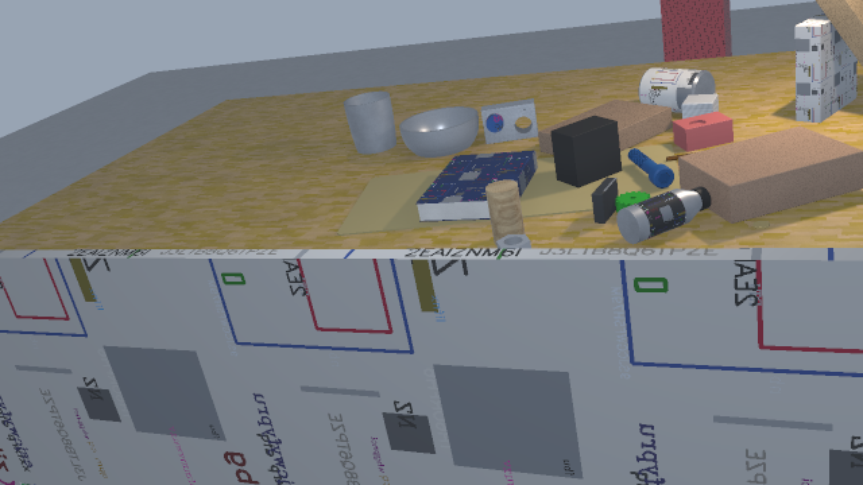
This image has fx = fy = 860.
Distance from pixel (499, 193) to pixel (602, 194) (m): 0.13
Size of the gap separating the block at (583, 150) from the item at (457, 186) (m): 0.04
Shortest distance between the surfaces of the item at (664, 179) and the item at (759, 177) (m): 0.02
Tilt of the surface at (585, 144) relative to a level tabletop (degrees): 90
